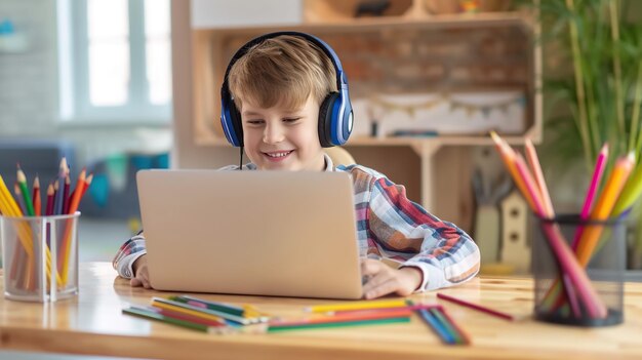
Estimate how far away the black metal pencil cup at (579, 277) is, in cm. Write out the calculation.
Edge pixels: (576, 213), (576, 324)
Physical size across the view ≈ 12.2 cm
Apparent size = 324 - 213 = 111 px
Focal length ≈ 850 px
Distance from the camera = focal length · physical size / apparent size = 850 · 12.2 / 111 = 93.4 cm
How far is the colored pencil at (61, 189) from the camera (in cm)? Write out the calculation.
Edge pixels: (66, 157), (58, 214)
Physical size across the view ≈ 7.5 cm
Apparent size = √((66 - 58)² + (214 - 157)²) = 58 px
Distance from the camera = focal length · physical size / apparent size = 850 · 7.5 / 58 = 109.9 cm
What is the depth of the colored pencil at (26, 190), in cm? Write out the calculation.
Edge pixels: (17, 163), (33, 216)
Physical size across the view ≈ 7.1 cm
Apparent size = √((33 - 17)² + (216 - 163)²) = 55 px
Distance from the camera = focal length · physical size / apparent size = 850 · 7.1 / 55 = 109.7 cm
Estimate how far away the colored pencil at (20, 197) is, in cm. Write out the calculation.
Edge pixels: (15, 182), (24, 215)
Physical size across the view ≈ 4.4 cm
Apparent size = √((24 - 15)² + (215 - 182)²) = 34 px
Distance from the camera = focal length · physical size / apparent size = 850 · 4.4 / 34 = 110.0 cm
